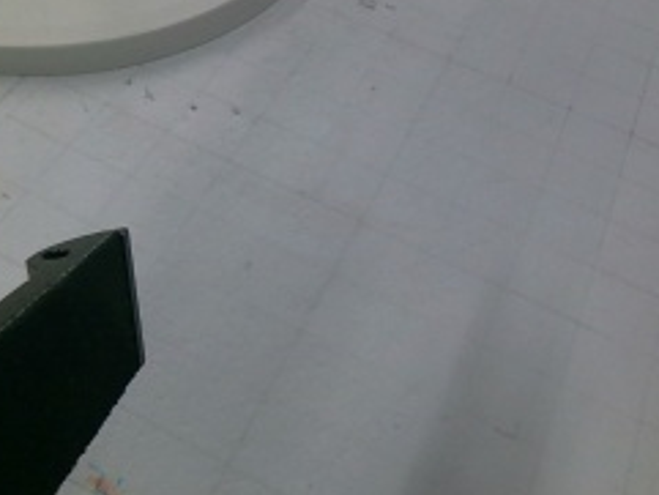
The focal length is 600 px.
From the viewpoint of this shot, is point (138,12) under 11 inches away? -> Yes.
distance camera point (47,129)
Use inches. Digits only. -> 7.7
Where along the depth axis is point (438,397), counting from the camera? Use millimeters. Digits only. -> 161
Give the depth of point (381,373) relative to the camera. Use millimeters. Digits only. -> 164
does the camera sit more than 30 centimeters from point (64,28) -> No.
